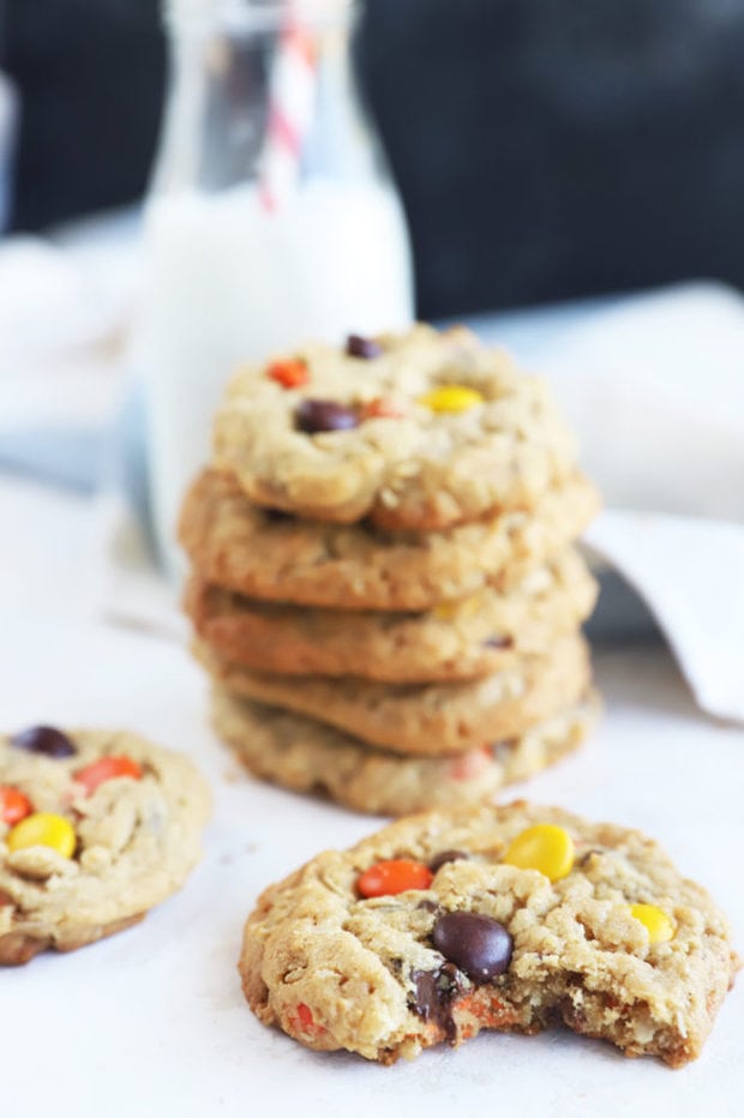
Query: Which is physically bigger? the red candy piece located at (394, 877) or the cookie located at (370, 552)
A. the red candy piece B. the cookie
Result: B. the cookie
Query: Length of the bottom cookie in stack located at (388, 769)?
A. 6.6 cm B. 9.3 cm
Result: A. 6.6 cm
